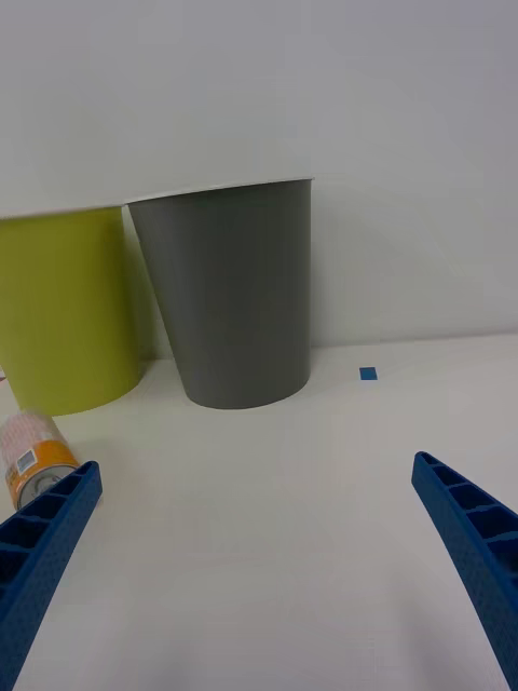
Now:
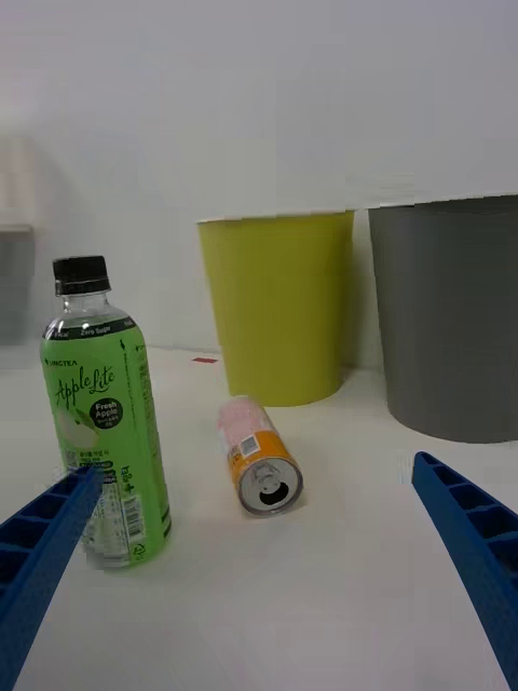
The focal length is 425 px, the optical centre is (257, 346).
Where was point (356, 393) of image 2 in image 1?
[156, 384]
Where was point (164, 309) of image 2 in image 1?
out of view
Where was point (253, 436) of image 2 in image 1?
[31, 450]
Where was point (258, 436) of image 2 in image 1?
[36, 449]
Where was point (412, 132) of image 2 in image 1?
[168, 128]
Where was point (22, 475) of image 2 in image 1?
out of view
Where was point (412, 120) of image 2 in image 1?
[166, 117]
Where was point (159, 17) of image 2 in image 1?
out of view
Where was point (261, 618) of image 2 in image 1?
[48, 630]
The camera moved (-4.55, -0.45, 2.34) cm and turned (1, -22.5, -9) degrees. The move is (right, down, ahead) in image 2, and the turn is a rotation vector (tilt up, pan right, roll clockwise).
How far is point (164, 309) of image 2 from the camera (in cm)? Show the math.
In image 1: out of view, so can't triangulate
Depth by eye ≈ 83.0 cm
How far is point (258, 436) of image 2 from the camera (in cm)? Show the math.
In image 1: (36, 449)
Lens distortion: small
Corrected for the turn = (36, 449) rotated by (-1, 22.5, 9) degrees = (207, 425)
Disparity in x = 207 − 258 = -51 px
Pixels from centre = 207 − 257 = -50 px
Depth = (focal length × move right − pixels from centre × move ahead) / disparity = (425 × (-4.55) − (-50) × 2.34) / (-51) = (-1933.75 − (-117)) / (-51) = -1816.75 / (-51) = 35.6 cm
